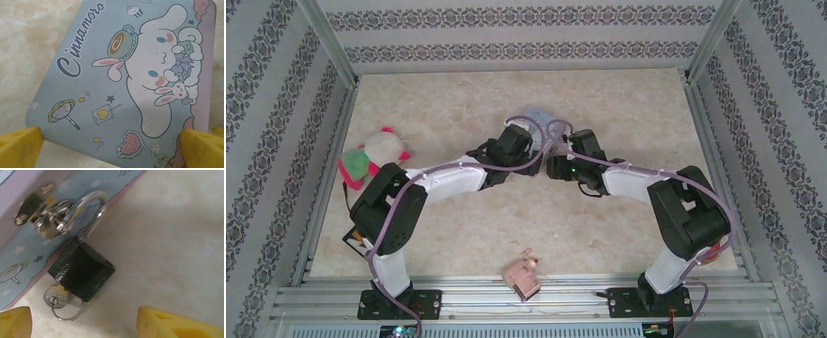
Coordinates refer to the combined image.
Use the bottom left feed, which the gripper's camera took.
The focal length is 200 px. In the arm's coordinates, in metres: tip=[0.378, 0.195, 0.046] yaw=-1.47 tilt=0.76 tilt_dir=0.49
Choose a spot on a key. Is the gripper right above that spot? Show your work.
Key: pixel (54, 296)
Spot straight below the gripper: (101, 310)
Offset right in the image: about -0.033 m
Offset up in the image: about 0.008 m
Image right, in the arm's axes = (cos(yaw), sin(yaw)) = (cos(-1.47), sin(-1.47)) = (0.101, -0.995)
Image up, in the arm's axes = (-sin(yaw), cos(yaw)) = (0.995, 0.101)
Move = offset right * image right + offset up * image up = -0.033 * (0.101, -0.995) + 0.008 * (0.995, 0.101) = (0.005, 0.034) m
New position = tip + move = (0.378, 0.195) + (0.005, 0.034) = (0.383, 0.229) m
Distance to move = sqrt(0.005^2 + 0.034^2) = 0.034 m
Lined up (within 0.02 m)? 0.034 >= 0.02, so no
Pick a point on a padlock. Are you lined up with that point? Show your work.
Padlock: pixel (82, 270)
Spot straight below the gripper: (101, 310)
Offset right in the image: about -0.006 m
Offset up in the image: about 0.023 m
Image right, in the arm's axes = (cos(yaw), sin(yaw)) = (cos(-1.47), sin(-1.47)) = (0.101, -0.995)
Image up, in the arm's axes = (-sin(yaw), cos(yaw)) = (0.995, 0.101)
Move = offset right * image right + offset up * image up = -0.006 * (0.101, -0.995) + 0.023 * (0.995, 0.101) = (0.022, 0.008) m
New position = tip + move = (0.378, 0.195) + (0.022, 0.008) = (0.400, 0.203) m
Distance to move = sqrt(0.022^2 + 0.008^2) = 0.023 m
Lined up (within 0.02 m)? 0.023 >= 0.02, so no
